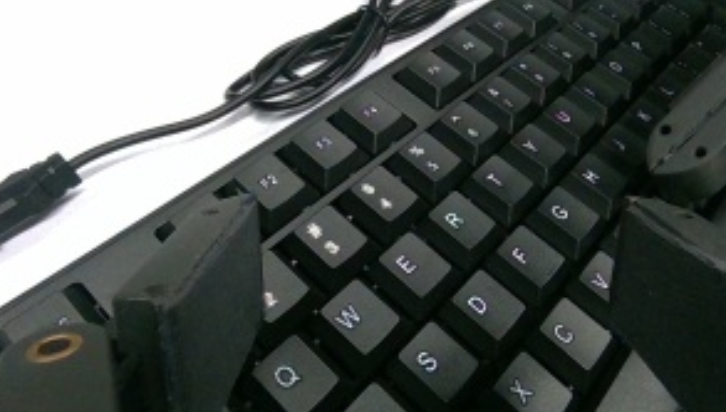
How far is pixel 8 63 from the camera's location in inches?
7.16

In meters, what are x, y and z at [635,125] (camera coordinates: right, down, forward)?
(0.087, -0.026, 0.165)

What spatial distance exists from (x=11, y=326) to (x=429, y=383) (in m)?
0.084

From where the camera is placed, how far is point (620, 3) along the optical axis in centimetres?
20.6

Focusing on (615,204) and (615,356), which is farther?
(615,204)

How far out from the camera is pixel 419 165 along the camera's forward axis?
0.145 metres

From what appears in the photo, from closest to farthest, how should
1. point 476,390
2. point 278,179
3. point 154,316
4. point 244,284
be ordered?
1. point 154,316
2. point 244,284
3. point 476,390
4. point 278,179

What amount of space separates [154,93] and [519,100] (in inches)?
4.68

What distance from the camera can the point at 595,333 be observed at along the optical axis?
122 millimetres

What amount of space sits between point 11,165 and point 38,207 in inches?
0.94

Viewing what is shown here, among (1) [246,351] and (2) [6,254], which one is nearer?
(1) [246,351]

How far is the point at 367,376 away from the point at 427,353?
0.53 inches

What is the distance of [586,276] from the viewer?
0.131m

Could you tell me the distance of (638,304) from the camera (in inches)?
3.26

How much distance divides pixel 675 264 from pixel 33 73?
0.635 ft

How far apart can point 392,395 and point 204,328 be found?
0.178ft

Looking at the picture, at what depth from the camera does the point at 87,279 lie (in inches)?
4.75

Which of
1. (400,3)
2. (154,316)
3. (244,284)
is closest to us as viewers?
(154,316)

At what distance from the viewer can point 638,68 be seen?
0.598 ft

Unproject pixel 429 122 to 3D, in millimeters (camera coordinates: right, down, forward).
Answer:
(20, -25, 159)

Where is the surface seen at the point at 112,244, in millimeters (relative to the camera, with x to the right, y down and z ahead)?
(-57, 9, 126)

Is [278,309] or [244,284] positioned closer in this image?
[244,284]

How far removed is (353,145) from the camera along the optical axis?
0.481ft
